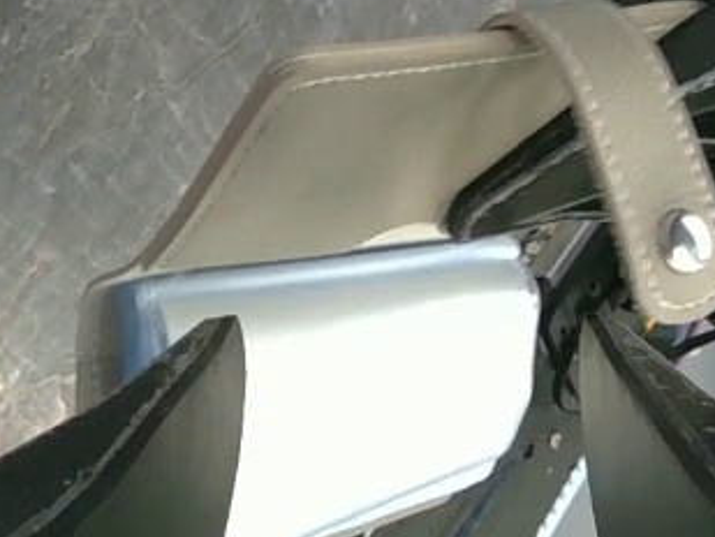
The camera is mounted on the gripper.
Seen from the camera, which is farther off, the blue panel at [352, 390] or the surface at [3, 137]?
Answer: the surface at [3, 137]
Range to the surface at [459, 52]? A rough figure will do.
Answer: about 15 centimeters
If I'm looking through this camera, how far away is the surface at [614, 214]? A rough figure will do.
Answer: about 14 centimeters
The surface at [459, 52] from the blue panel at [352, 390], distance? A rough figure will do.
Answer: about 7 centimeters
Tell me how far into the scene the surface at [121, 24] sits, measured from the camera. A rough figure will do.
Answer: about 37 centimeters
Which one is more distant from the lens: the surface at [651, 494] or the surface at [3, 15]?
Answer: the surface at [3, 15]
